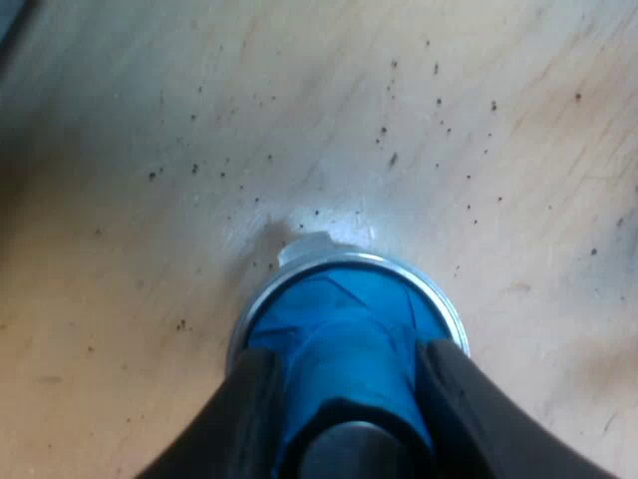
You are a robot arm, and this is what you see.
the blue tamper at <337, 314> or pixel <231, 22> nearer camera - the blue tamper at <337, 314>
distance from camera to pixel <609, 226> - 7.8 in
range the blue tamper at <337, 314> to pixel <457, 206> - 3.3 in
